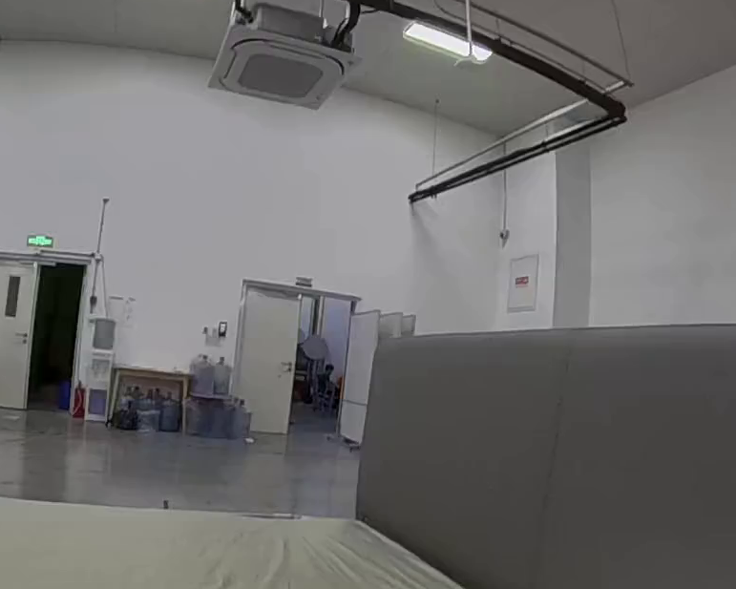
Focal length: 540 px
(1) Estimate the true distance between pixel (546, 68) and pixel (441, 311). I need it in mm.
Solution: 4796 mm
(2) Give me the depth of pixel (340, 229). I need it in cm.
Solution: 813.8 cm
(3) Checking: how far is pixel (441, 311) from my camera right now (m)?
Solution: 8.728 m
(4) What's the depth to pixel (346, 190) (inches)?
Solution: 325.2 in
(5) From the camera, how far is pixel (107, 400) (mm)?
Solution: 6119 mm
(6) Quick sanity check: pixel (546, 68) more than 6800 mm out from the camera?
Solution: No
